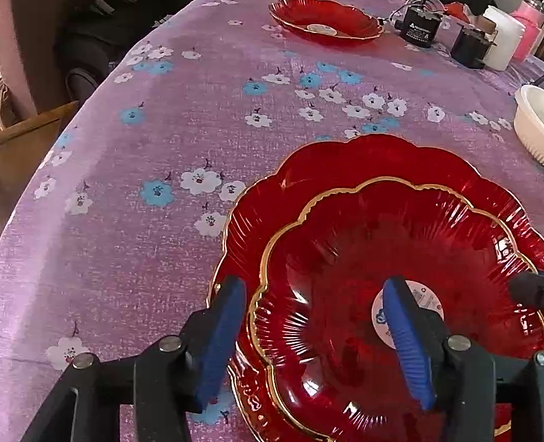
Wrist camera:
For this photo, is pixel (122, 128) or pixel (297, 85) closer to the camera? pixel (122, 128)
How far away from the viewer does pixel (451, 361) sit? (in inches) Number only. 2.6
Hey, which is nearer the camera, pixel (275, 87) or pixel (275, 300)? pixel (275, 300)
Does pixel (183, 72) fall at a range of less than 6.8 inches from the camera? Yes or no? no
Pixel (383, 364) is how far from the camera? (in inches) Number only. 5.9
